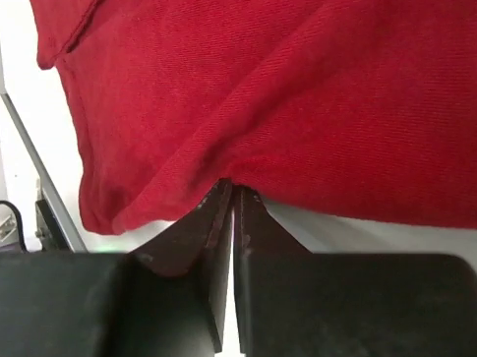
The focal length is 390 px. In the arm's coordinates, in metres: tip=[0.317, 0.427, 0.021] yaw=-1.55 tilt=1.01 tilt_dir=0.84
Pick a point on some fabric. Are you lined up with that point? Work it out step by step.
Fabric: pixel (354, 62)
Going straight down, the gripper lands at: (234, 192)
Error right in the image ≈ 0.051 m
Error up in the image ≈ 0.052 m
Image right, in the arm's axes = (cos(yaw), sin(yaw)) = (cos(-1.55), sin(-1.55)) = (0.021, -1.000)
Image up, in the arm's axes = (-sin(yaw), cos(yaw)) = (1.000, 0.021)
Move = error right · image right + error up · image up = 0.051 · (0.021, -1.000) + 0.052 · (1.000, 0.021) = (0.053, -0.050) m
New position = tip + move = (0.317, 0.427) + (0.053, -0.050) = (0.370, 0.377) m
Length of the move = √(0.053² + (-0.050)²) = 0.073 m
Lined up (within 0.02 m)? 0.073 ≥ 0.02, so no
